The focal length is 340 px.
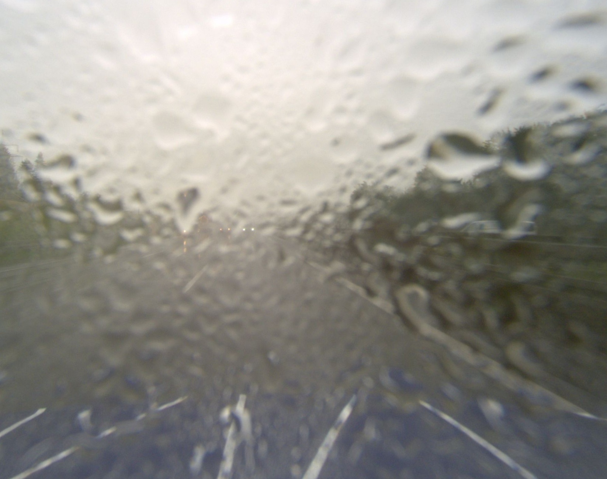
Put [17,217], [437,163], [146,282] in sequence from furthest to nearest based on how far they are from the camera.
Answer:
[437,163], [17,217], [146,282]

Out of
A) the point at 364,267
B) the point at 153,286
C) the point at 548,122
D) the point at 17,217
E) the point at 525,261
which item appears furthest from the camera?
the point at 548,122

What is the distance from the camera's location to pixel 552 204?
121 ft

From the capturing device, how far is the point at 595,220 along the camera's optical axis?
3257cm

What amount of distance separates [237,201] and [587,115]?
44.4 meters

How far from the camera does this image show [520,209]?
127ft

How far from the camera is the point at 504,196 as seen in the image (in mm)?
40338

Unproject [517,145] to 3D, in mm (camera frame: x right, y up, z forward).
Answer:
(22141, 10221, 40553)

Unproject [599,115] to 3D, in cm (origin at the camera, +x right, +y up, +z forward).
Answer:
(2553, 1115, 3484)

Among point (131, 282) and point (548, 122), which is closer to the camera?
point (131, 282)

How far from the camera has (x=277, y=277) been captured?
992cm

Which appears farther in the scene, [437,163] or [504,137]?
[437,163]

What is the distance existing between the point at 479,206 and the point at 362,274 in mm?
39823

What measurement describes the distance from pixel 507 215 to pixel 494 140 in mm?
10246

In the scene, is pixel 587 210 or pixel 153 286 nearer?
pixel 153 286

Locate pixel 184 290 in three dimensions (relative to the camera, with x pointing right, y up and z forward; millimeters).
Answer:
(-3063, -1292, 8082)

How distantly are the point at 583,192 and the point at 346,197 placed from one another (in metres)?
40.5

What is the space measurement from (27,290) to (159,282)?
3414mm

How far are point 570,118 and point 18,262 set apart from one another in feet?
151

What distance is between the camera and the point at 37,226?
78.0 ft

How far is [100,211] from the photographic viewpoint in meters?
39.0

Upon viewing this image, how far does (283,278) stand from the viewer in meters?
9.70

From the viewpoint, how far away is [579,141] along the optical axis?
35.8 m
